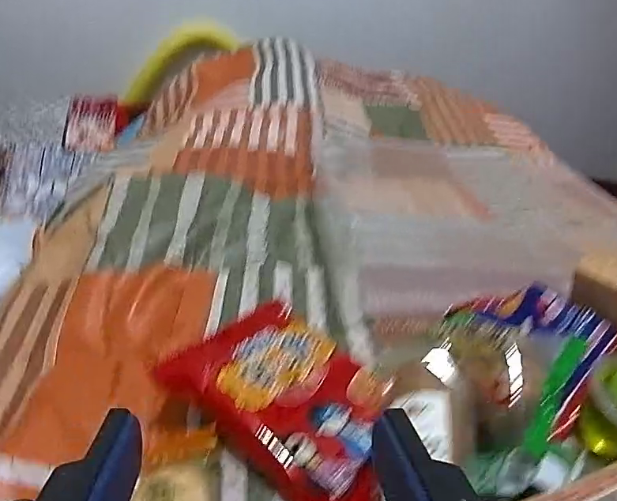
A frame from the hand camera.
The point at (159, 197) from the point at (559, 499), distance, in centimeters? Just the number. 38
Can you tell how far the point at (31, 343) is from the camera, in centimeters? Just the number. 30
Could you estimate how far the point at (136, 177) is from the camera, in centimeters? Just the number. 44
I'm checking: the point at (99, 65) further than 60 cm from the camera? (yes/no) yes
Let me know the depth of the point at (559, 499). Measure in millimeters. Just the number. 155
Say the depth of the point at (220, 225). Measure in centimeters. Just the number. 38
